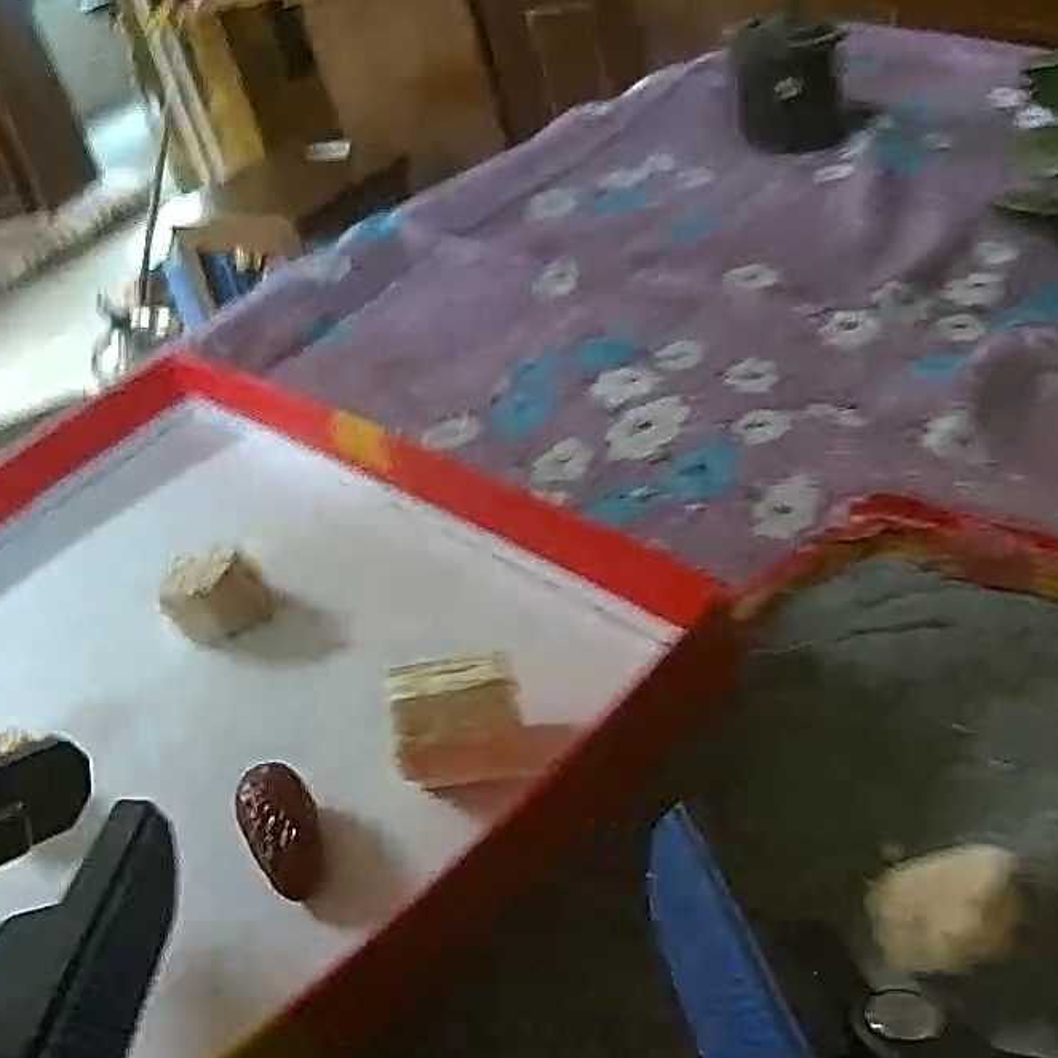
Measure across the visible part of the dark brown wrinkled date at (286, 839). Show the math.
Physical size ≈ 3.1 cm
Opposite edges: (261, 764), (306, 899)
Size in pixels = √((306 - 261)² + (899 - 764)²) = 142 px
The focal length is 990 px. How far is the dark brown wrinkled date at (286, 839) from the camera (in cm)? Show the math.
Depth = focal length · physical size / size in pixels = 990 · 3.1 / 142 = 21.6 cm
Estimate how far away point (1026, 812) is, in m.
0.169
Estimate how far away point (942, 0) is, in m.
0.941
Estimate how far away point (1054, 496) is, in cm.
23.0
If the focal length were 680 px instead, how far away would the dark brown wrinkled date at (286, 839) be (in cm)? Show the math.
Depth = focal length · physical size / size in pixels = 680 · 3.1 / 142 = 14.8 cm
